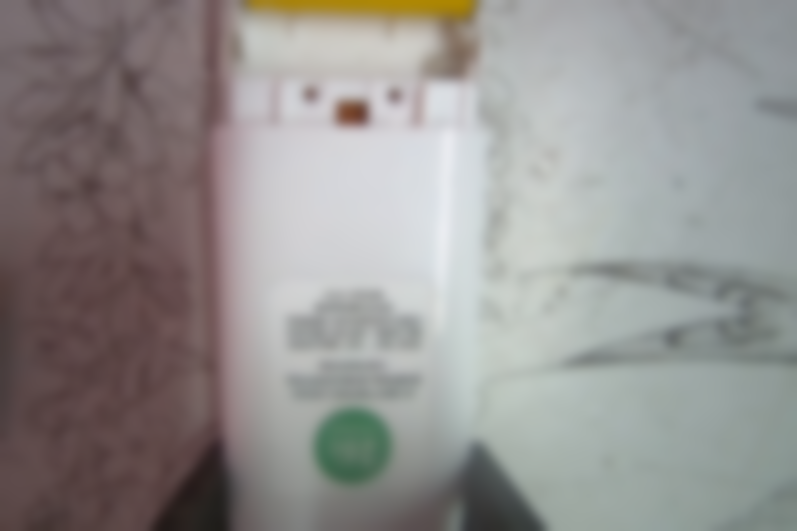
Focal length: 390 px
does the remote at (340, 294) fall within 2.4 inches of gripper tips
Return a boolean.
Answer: true
